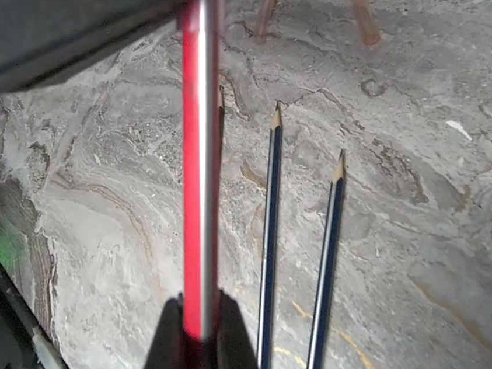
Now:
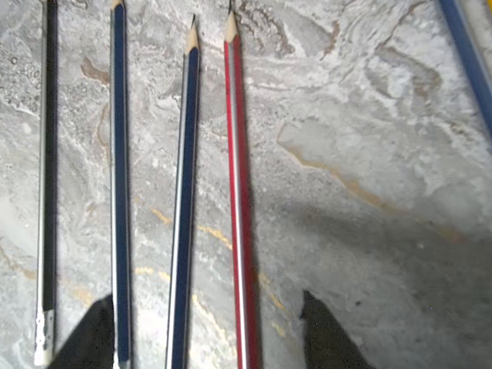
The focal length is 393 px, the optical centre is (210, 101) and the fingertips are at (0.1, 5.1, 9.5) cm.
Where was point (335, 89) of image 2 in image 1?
[463, 244]
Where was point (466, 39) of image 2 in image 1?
out of view
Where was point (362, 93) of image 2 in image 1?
[487, 253]
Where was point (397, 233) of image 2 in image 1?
out of view
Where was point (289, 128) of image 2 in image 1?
[419, 266]
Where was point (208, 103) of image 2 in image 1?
[347, 226]
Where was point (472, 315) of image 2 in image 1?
out of view
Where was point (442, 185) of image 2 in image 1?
out of view
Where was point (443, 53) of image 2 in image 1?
out of view
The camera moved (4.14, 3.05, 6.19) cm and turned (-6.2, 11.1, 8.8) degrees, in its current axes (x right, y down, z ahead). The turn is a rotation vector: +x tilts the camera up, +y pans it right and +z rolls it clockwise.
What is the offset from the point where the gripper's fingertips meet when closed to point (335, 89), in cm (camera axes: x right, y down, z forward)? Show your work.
Match in image 1: (463, 244)
Lens distortion: small, but non-square pixels can throw off triangulation
Depth by eye ≈ 15.5 cm
Right of the camera = (x − centre x) × depth ÷ focal length = (335 − 210) × 15.5 ÷ 393 = 4.9 cm
Down from the camera = (y − centre y) × depth ÷ focal length = (89 − 101) × 15.5 ÷ 393 = -0.5 cm
From the fingertips = (right, down, depth) − fingertips = (4.9, -0.5, 15.5) − (0.1, 5.1, 9.5) = (4.8, -5.6, 6.0) cm
Between the fingers? no
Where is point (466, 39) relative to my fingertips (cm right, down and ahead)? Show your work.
Match in image 1: out of view, so can't triangulate
Depth by eye ≈ 13.7 cm
Right of the camera ≈ 9.0 cm
Down from the camera ≈ -2.0 cm
From the fingertips = (right, down, depth) − fingertips = (9.0, -2.0, 13.7) − (0.1, 5.1, 9.5) = (8.9, -7.1, 4.2) cm
Between the fingers? no
